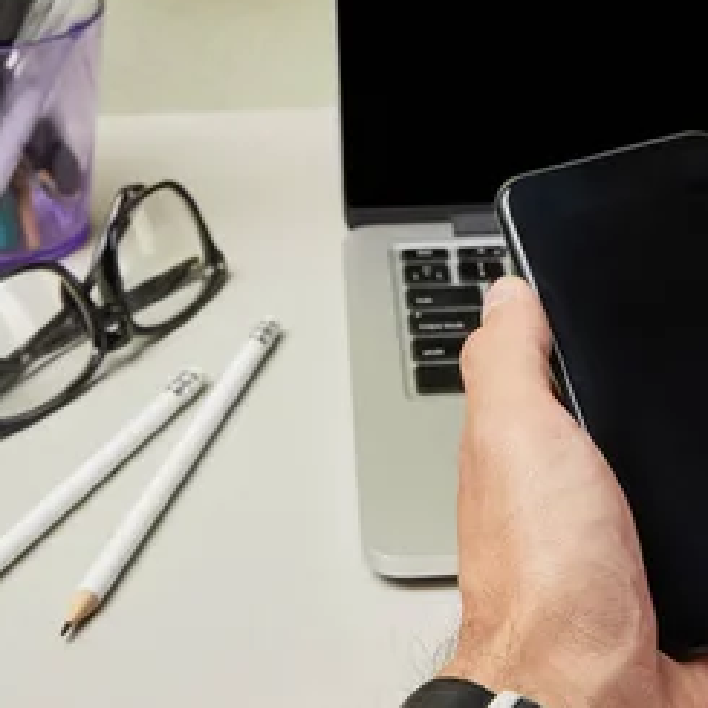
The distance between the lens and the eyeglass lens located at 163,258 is 35.0 inches.
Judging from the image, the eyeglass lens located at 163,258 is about 2.0 inches long.
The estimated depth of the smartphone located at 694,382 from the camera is 27.8 inches.
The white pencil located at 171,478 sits 29.9 inches from the camera.
